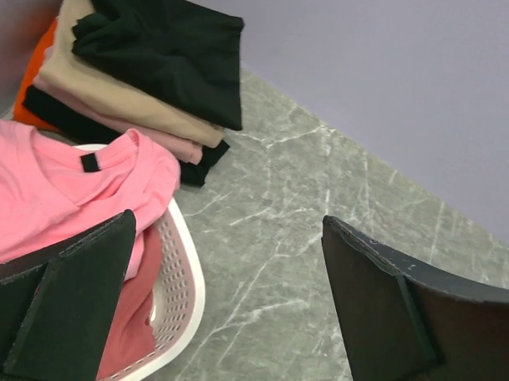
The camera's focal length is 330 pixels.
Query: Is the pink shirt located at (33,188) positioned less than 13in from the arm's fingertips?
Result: yes
